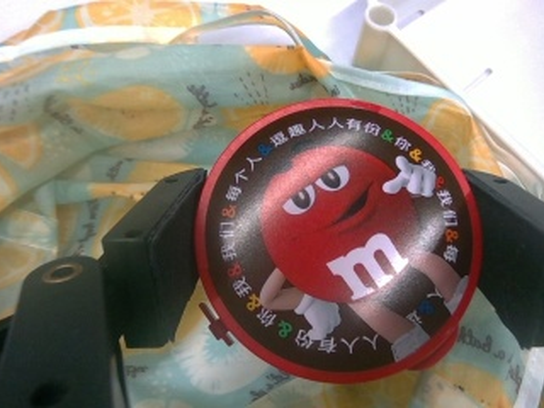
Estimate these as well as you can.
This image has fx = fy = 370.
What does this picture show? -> A black gripper is holding a round, red-rimmed object decorated with a red M&M's character and a ring of Chinese characters, above a fruit-patterned fabric or plastic sheet.
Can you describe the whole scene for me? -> Two black gripper jaws reach in from the left and right to hold a round item with a red rim and a dark face, printed with a smirking red candy character and Chinese characters separated by colorful ampersands. Beneath it lies a crumpled pale teal material with orange citrus slices and dark lettering. White surfaces and a white plastic-looking piece show at the upper right.
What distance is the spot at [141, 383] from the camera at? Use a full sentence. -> The spot at [141, 383] has a depth from the camera of 15.7 centimeters.
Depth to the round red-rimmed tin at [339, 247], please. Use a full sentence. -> The distance from the camera to the round red-rimmed tin at [339, 247] is 8.6 centimeters.
